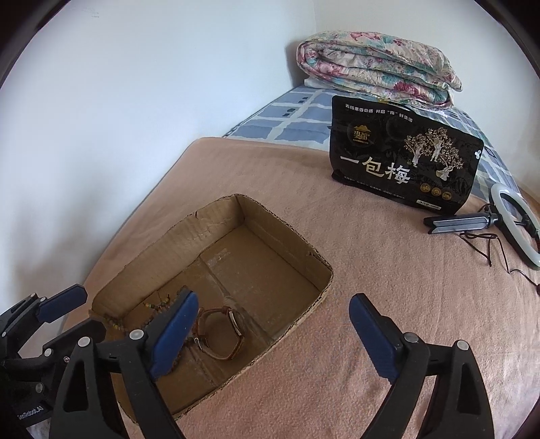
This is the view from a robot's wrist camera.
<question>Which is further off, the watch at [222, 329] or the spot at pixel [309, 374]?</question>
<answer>the watch at [222, 329]</answer>
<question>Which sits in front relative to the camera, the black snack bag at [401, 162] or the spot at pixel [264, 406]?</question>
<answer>the spot at pixel [264, 406]</answer>
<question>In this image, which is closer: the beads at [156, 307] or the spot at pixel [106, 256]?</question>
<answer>the beads at [156, 307]</answer>
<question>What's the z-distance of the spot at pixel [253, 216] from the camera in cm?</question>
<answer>26.8 centimeters</answer>
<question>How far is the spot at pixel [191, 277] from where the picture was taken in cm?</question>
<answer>25.8 centimeters</answer>
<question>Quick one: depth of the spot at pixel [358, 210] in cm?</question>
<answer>29.6 centimeters</answer>
